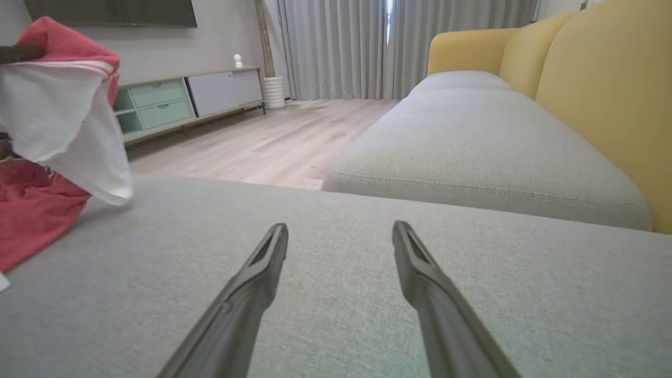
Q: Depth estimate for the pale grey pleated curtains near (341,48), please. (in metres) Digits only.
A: 3.31
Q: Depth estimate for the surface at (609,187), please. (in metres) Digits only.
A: 0.38
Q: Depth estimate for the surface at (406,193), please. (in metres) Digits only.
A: 0.46
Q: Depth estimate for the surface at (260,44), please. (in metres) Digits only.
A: 3.14
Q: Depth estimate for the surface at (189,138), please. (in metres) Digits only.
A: 2.23
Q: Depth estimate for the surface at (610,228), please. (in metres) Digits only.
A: 0.25
